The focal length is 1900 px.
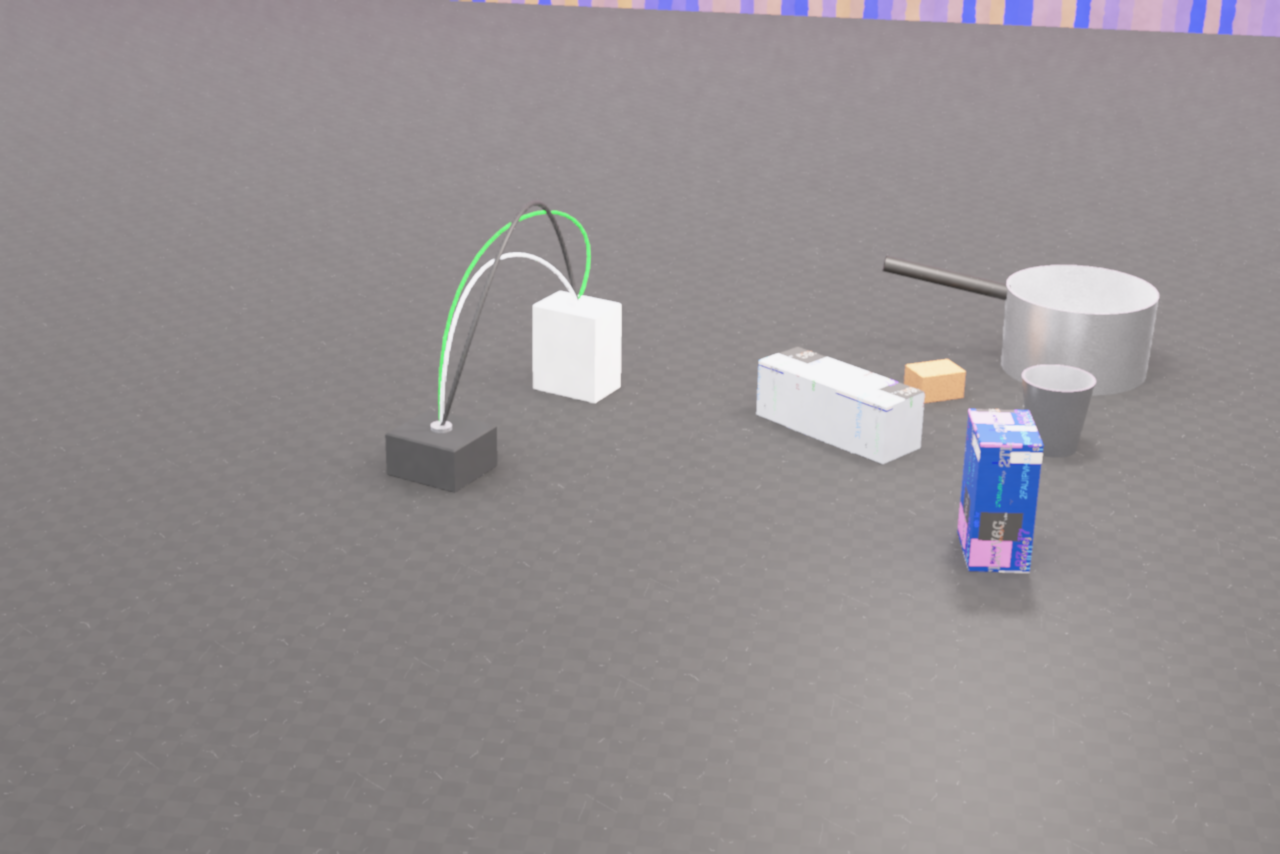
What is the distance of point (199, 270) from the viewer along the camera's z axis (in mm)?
2920

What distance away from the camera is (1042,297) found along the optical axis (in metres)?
2.653

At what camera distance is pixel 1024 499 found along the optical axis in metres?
2.002

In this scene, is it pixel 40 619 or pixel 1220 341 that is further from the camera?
pixel 1220 341

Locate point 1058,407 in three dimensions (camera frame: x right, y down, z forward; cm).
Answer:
(50.2, -2.3, 228.4)

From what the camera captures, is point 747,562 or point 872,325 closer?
point 747,562

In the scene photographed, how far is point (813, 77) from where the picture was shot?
421.9 centimetres

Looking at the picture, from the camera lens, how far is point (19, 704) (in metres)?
1.759

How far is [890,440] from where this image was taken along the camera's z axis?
2288 mm

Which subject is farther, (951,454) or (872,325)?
(872,325)

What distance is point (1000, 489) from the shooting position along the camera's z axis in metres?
1.999

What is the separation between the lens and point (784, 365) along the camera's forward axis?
2.381 meters

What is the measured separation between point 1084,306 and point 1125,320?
189mm

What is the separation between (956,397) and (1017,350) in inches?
4.82

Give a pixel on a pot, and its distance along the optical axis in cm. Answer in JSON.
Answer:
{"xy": [1063, 331], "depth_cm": 248.1}

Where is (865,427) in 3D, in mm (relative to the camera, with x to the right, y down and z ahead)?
(272, 1, 2295)

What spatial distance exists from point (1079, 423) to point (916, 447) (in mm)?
198

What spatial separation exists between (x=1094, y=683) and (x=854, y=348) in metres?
0.912
